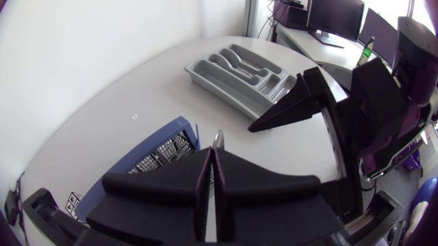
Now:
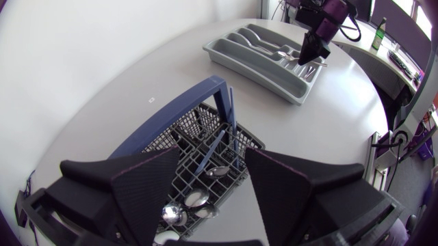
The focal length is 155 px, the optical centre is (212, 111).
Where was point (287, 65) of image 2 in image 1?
[263, 89]
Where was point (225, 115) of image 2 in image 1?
[192, 145]
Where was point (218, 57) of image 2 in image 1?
[198, 79]
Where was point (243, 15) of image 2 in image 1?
[230, 31]
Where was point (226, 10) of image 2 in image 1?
[214, 26]
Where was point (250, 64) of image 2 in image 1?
[228, 87]
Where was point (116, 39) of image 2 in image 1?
[105, 52]
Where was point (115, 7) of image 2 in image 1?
[105, 21]
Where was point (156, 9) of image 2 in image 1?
[144, 25]
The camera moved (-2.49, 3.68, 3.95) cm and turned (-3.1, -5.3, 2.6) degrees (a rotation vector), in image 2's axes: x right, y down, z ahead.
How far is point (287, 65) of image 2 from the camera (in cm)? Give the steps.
Same point in image 1: (263, 89)
Lens distortion: too large to triangulate
Depth: about 45.9 cm
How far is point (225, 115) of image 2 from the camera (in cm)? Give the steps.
Same point in image 1: (192, 145)
Lens distortion: small
Corrected for the turn = (192, 145) rotated by (3.1, 5.3, -2.6) degrees = (208, 137)
Shift in y = 137 - 115 = 22 px
Pixels from centre = 137 - 111 = 26 px
Depth = (focal length * move down - pixels from centre * move ahead) / shift = (155 * 3.68 - 26 * 3.95) / 22 = (570.4 - 102.7) / 22 = 467.7 / 22 = 21.3 cm
